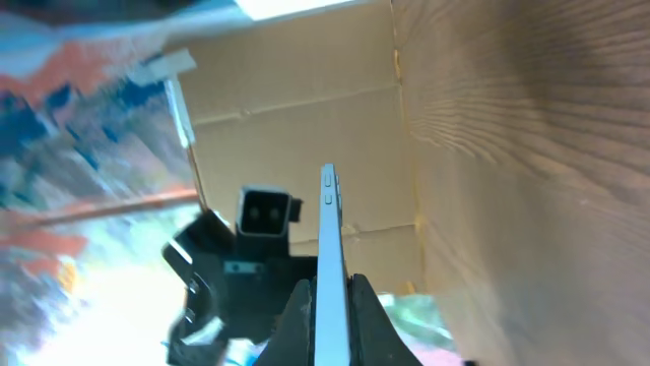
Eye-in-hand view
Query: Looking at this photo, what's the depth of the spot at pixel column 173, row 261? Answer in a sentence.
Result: That's 35.6 cm.
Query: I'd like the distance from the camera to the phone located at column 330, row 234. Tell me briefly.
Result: Looks like 11.3 cm.
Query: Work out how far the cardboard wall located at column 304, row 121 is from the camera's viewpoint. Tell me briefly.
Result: About 86.4 cm.
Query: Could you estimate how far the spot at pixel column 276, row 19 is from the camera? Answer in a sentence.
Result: The camera is 80.3 cm from the spot at pixel column 276, row 19.
